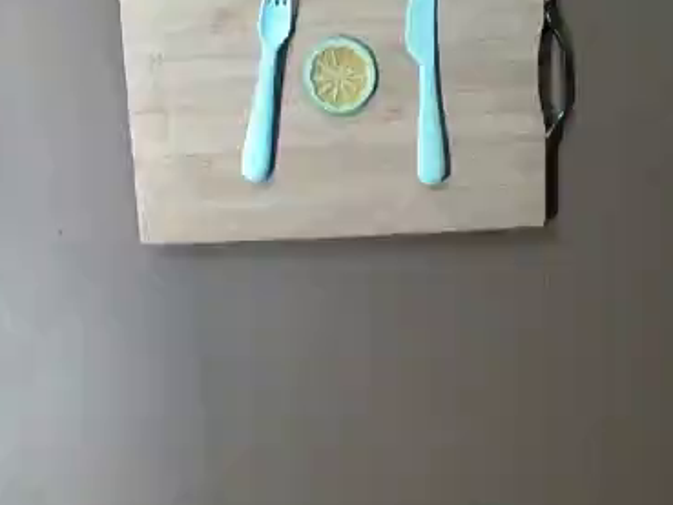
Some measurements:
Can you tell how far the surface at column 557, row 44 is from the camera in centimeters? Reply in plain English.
Roughly 56.6 centimetres from the viewpoint.
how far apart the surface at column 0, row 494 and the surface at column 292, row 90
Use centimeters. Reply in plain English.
About 45.6 centimetres.
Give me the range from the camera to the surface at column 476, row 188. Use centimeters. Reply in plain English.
The camera is 57.8 centimetres from the surface at column 476, row 188.
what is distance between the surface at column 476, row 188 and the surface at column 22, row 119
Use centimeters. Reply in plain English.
About 38.5 centimetres, straight-line.
